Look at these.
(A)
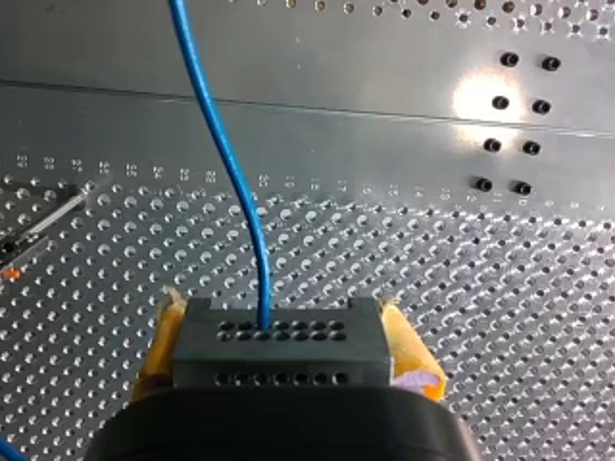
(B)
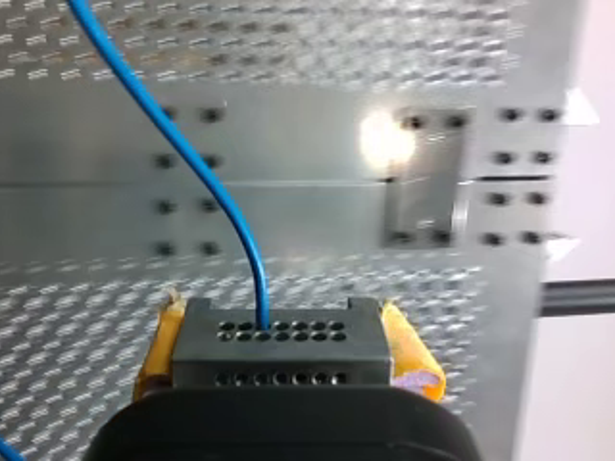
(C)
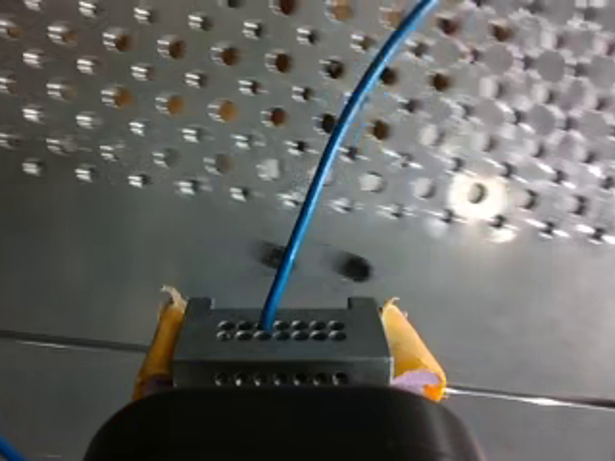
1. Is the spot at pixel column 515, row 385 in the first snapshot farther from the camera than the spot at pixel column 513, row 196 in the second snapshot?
yes
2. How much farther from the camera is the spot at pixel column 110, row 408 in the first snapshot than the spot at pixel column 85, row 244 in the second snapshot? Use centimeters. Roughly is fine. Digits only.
10
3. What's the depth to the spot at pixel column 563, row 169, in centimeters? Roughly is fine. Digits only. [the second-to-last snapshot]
48
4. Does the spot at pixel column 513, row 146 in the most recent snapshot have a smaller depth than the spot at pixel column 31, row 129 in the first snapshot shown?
yes
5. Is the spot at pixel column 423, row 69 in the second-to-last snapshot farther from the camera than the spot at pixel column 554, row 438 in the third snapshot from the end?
no
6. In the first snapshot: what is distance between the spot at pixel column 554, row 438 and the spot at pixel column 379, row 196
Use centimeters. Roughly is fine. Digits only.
28
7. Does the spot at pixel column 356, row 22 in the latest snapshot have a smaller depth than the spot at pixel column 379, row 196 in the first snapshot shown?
yes
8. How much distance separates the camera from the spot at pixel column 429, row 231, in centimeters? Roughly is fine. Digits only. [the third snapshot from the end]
46
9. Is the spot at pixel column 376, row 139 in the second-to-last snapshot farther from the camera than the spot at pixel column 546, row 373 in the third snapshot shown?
yes
